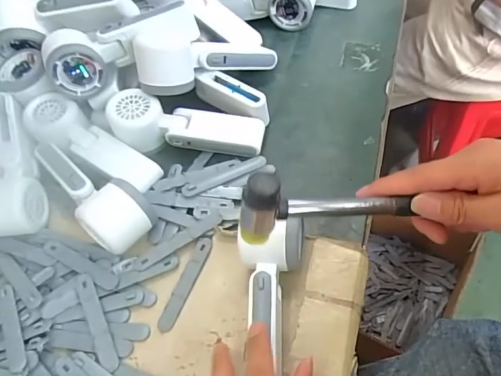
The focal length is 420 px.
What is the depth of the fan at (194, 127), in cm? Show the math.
Opposite edges: (104, 112), (261, 151)
Actual size ≈ 18.0 cm
Apparent size = √((261 - 104)² + (151 - 112)²) = 162 px
Distance = focal length × actual size / apparent size = 420 × 18.0 / 162 = 46.7 cm
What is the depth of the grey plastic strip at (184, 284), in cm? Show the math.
Opposite edges: (209, 235), (161, 333)
Actual size ≈ 10.5 cm
Apparent size = √((209 - 161)² + (333 - 235)²) = 109 px
Distance = focal length × actual size / apparent size = 420 × 10.5 / 109 = 40.5 cm
